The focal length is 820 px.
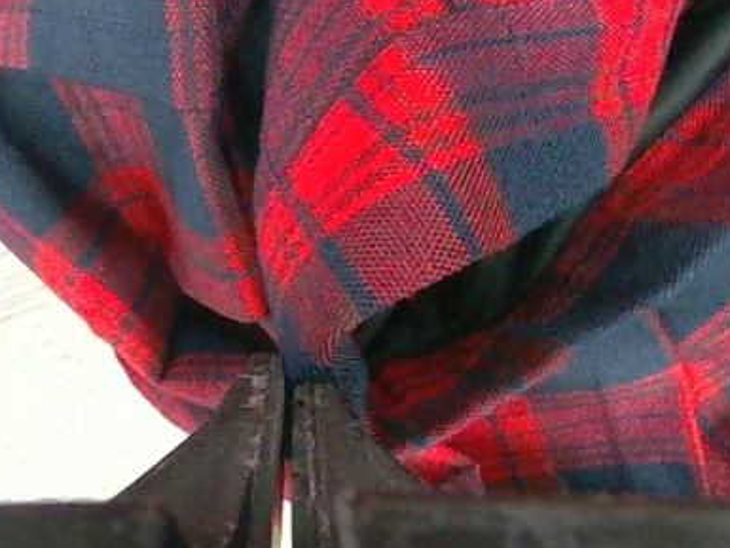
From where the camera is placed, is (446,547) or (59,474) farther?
(59,474)

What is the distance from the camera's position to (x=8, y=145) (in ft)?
0.68

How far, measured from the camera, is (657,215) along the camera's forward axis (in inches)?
8.57

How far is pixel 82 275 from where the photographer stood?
8.21 inches

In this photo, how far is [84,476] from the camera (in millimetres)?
280

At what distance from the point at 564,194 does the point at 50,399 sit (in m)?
0.19

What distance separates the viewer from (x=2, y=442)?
0.28m

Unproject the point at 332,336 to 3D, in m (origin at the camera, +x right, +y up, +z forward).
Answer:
(-0.006, -0.011, 0.142)

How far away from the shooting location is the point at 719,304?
210 mm

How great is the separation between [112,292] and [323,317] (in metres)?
0.09

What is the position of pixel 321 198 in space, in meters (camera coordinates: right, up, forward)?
(-0.008, 0.014, 0.152)

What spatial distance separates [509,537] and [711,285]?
18.9cm

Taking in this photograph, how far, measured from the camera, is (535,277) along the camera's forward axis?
221mm

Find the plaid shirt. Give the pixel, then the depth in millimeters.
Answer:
(558, 114), 169 millimeters

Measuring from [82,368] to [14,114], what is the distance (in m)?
0.10

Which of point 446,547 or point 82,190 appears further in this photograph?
point 82,190

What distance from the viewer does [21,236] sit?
0.21 metres
